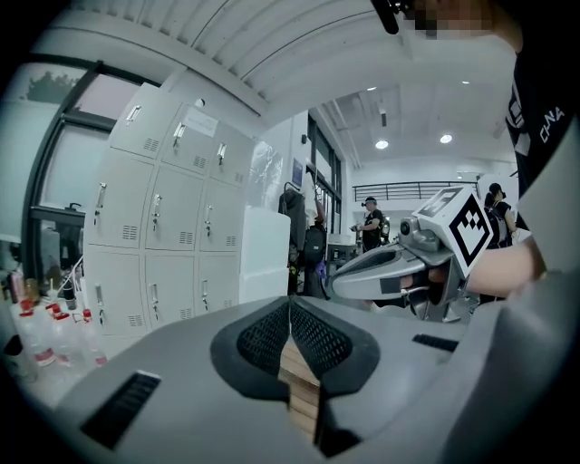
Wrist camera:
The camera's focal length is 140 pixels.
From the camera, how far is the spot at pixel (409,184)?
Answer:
Approximately 4.736 m
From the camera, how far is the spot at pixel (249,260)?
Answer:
Approximately 0.968 m
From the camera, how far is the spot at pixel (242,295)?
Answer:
Approximately 0.941 m
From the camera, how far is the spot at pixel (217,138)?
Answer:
Approximately 0.756 m
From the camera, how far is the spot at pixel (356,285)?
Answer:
Approximately 0.134 m
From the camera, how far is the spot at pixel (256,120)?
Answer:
Approximately 1.542 m
